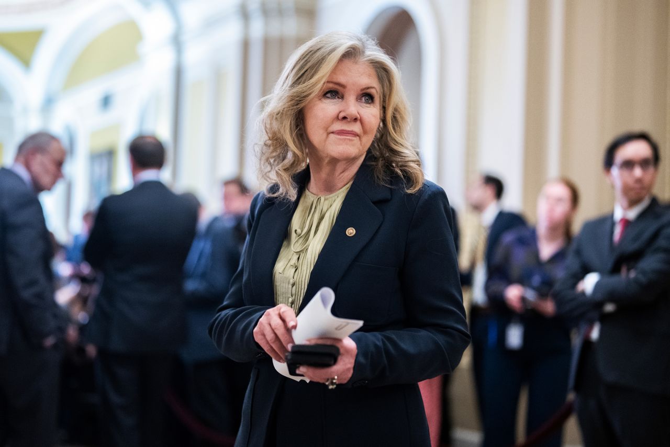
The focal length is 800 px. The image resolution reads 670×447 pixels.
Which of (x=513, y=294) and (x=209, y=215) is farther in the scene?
(x=209, y=215)

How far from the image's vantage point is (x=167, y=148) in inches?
409

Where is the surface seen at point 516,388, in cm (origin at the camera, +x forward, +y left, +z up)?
(429, -98, -88)

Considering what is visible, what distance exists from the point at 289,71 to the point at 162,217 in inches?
107

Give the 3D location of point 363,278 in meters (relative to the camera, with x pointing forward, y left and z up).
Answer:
(1.67, -0.06, -0.11)

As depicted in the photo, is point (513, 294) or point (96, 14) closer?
point (513, 294)

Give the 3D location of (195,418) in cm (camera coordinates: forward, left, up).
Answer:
(516, 90, -126)

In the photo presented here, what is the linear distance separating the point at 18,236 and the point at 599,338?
2.66 meters

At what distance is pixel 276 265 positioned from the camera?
1.82 meters

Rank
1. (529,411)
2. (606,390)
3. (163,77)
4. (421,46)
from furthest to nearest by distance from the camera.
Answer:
(163,77), (421,46), (529,411), (606,390)

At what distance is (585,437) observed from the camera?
3492 mm

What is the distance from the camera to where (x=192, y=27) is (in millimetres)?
10430

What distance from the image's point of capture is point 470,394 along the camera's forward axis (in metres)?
5.86

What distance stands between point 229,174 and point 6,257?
556 cm

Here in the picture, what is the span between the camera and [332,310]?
1.67 m

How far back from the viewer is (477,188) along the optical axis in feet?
17.7

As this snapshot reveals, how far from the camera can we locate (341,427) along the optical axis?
1.67m

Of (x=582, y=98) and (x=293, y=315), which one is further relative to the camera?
(x=582, y=98)

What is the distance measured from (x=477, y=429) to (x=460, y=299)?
433 cm

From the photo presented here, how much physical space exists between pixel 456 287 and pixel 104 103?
557 inches

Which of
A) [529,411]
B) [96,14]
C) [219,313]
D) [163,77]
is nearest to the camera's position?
[219,313]

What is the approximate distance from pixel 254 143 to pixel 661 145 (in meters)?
3.43

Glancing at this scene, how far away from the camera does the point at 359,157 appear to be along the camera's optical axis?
185cm
